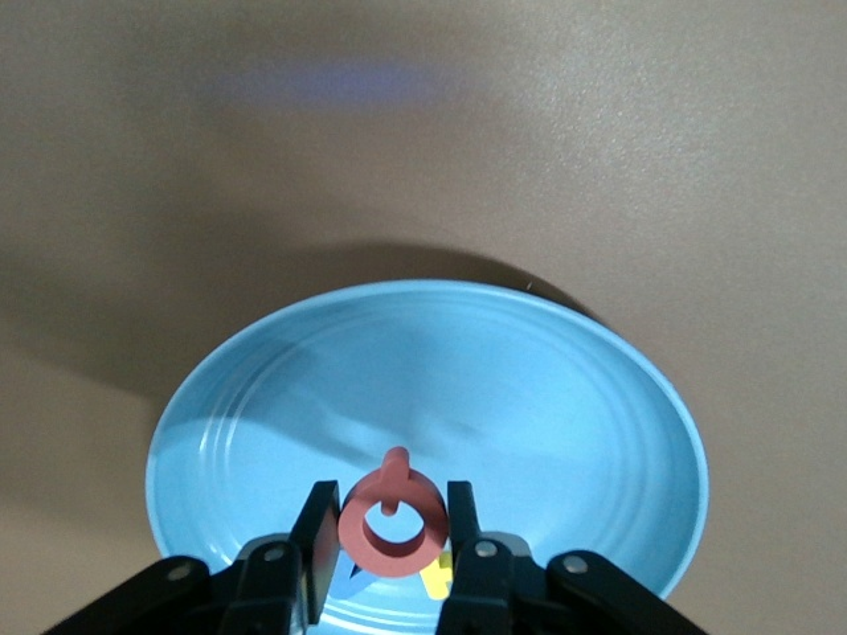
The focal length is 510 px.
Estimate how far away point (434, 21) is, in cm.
13.5
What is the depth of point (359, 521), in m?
0.15
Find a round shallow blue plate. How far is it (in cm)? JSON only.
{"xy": [510, 396], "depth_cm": 18.1}
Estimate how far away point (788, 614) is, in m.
0.24
